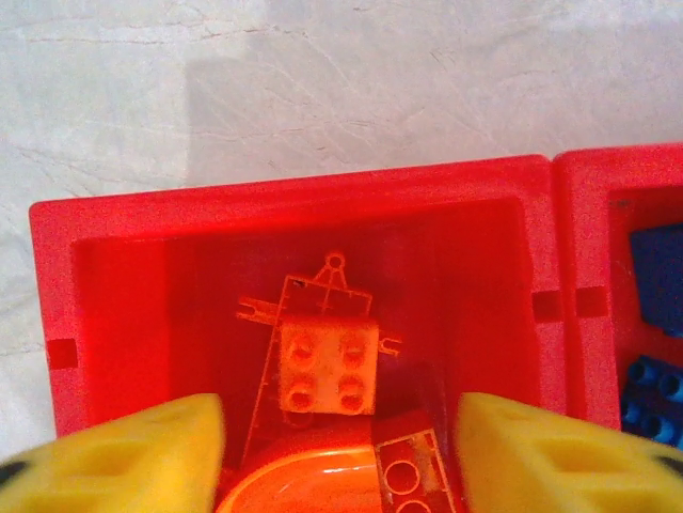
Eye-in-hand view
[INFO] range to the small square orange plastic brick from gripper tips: 0.05 m
